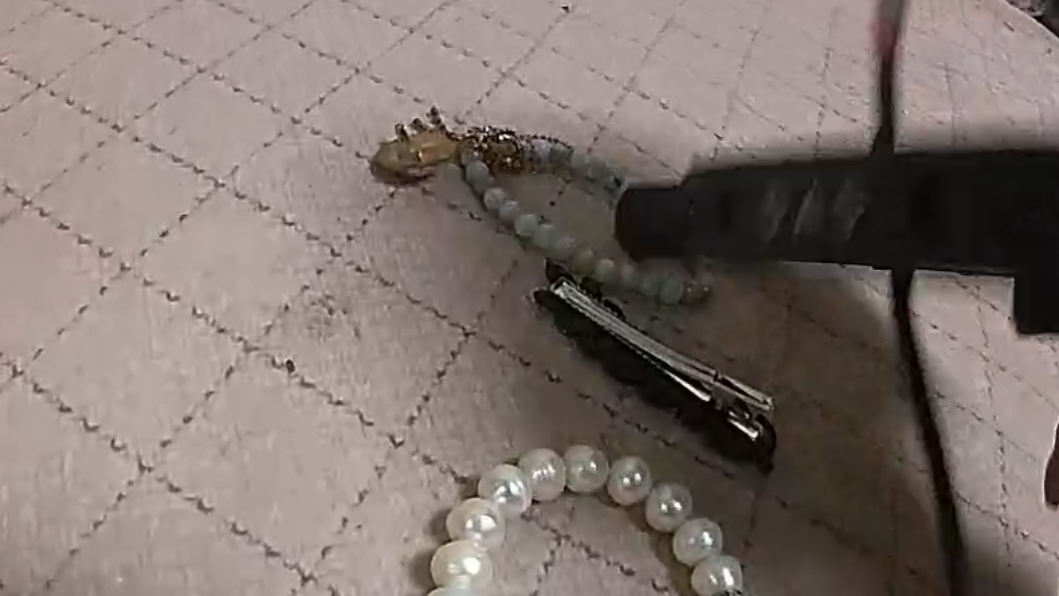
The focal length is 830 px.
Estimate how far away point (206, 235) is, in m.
0.175
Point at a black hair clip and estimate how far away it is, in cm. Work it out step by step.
Pixel: (721, 406)
Edge pixels: (534, 297), (776, 443)
Apparent span = √((776 − 534)² + (443 − 297)²) = 283 px
Actual span ≈ 6.2 cm
Distance from the camera = focal length × actual span / apparent span = 830 × 6.2 / 283 = 18.2 cm
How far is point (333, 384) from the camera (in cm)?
15.8
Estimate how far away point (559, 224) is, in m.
0.202
